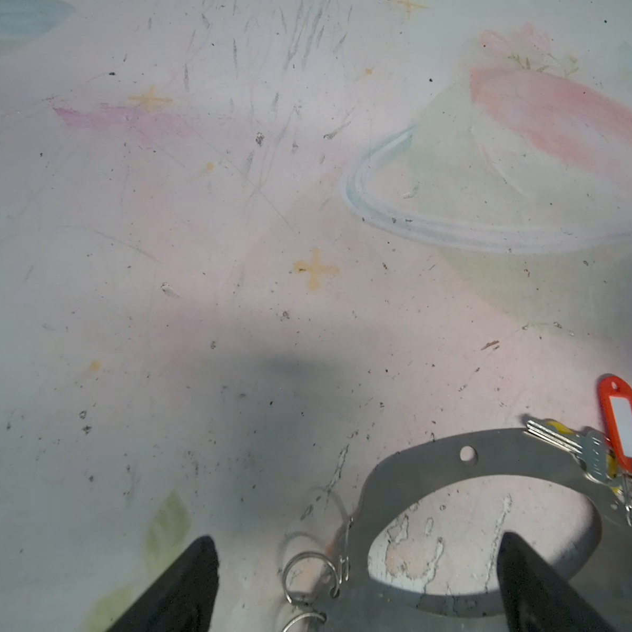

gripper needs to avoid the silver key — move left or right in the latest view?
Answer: Left.
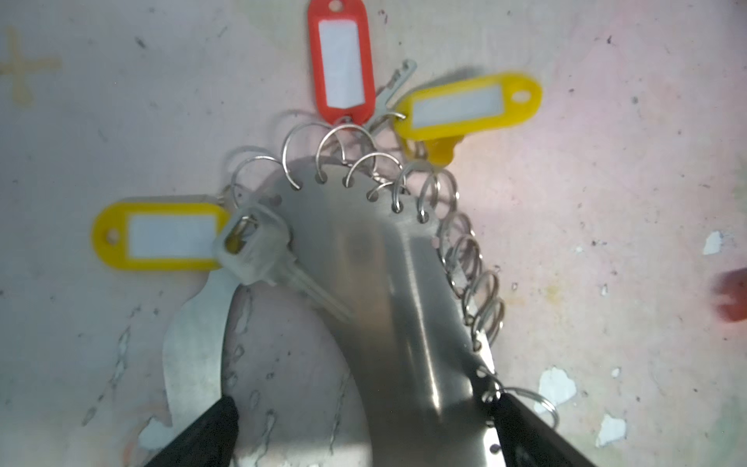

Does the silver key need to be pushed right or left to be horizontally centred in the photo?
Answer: Right.
